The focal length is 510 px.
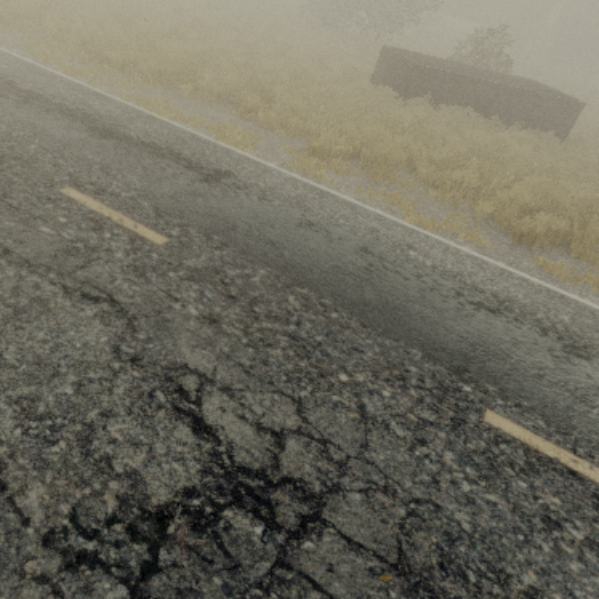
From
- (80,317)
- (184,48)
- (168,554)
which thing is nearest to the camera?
(168,554)

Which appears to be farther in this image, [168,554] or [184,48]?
[184,48]

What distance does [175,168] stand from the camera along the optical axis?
708 cm

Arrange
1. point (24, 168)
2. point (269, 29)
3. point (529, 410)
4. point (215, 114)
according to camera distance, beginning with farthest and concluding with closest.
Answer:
point (269, 29) > point (215, 114) > point (24, 168) > point (529, 410)

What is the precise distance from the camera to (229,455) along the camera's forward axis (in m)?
3.55

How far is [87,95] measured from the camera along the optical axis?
874 cm

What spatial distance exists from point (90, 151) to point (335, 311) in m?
4.15

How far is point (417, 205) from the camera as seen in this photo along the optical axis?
30.5ft

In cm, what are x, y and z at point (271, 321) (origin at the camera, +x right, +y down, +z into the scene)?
(-29, 20, 485)

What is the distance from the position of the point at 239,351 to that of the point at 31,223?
2617mm

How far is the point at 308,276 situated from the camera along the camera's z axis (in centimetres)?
572

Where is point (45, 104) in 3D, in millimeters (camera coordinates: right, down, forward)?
(-4119, -3157, 7680)

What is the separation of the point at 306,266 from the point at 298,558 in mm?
3332

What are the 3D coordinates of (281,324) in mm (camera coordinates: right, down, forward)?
(-199, 226, 4858)

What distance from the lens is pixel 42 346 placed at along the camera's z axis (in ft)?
12.3

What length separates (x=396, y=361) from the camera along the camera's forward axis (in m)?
4.94

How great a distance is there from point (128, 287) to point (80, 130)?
3948mm

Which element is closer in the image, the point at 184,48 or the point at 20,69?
the point at 20,69

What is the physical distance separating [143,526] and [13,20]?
1429 cm

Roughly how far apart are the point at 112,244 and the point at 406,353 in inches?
122

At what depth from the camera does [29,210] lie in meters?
5.11

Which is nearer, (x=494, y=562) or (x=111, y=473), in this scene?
(x=111, y=473)

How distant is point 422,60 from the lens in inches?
692
